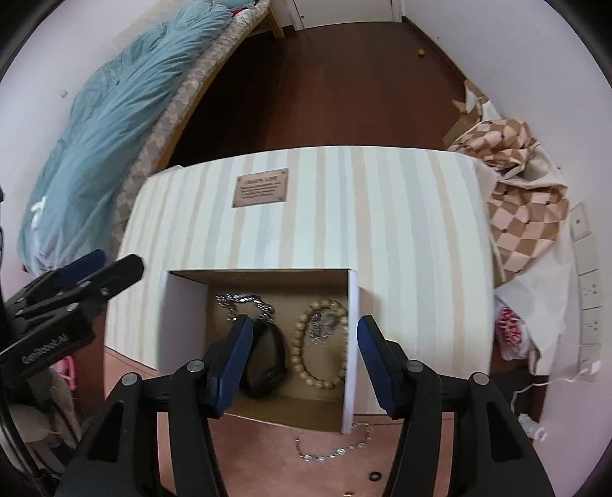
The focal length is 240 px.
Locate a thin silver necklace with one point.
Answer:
(338, 450)

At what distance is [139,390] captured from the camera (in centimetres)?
5.3

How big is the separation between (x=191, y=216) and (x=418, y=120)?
3.092 feet

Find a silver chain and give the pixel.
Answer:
[244,301]

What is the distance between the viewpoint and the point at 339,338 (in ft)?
0.703

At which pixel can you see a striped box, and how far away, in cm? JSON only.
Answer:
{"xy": [344, 213], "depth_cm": 24.9}

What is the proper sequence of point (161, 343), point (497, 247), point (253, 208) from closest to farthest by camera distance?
point (161, 343), point (253, 208), point (497, 247)

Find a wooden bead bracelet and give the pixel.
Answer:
(296, 351)

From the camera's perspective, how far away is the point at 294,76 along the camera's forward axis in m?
1.043

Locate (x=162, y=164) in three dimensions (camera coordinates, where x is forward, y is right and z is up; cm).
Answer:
(51.7, -38.4, 25.9)

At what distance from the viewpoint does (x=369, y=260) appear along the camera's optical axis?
0.751 feet

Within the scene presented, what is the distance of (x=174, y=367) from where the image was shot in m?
0.197

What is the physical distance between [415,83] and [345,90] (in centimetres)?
37.6

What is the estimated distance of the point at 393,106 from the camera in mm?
818

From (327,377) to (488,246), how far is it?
21.9 cm

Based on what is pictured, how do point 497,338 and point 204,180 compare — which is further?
point 497,338

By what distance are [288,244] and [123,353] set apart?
1.094ft

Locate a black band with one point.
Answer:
[265, 361]

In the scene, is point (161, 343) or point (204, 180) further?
point (204, 180)

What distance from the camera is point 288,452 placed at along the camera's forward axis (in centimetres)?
19.1

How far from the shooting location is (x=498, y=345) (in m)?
0.482

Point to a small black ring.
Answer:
(375, 476)

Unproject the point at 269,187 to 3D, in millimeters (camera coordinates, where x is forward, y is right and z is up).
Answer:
(285, -44, 91)
